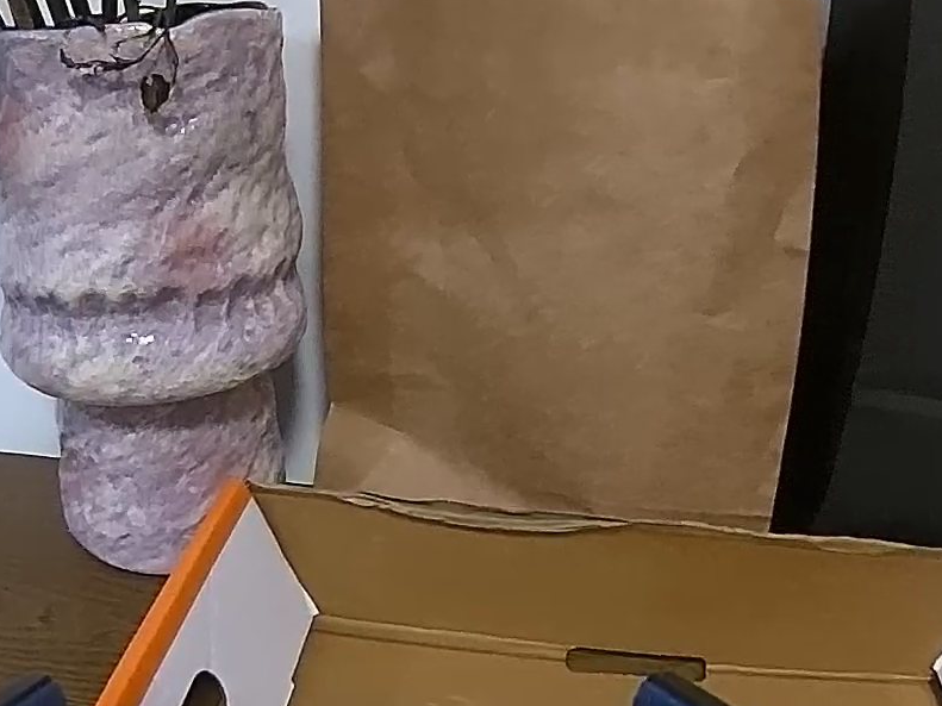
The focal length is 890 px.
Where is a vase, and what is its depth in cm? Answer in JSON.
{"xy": [148, 224], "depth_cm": 30.2}
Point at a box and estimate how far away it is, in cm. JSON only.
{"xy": [345, 626], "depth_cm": 35.6}
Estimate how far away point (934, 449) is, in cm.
28.4
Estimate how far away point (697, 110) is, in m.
0.294
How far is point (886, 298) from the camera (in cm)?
26.6
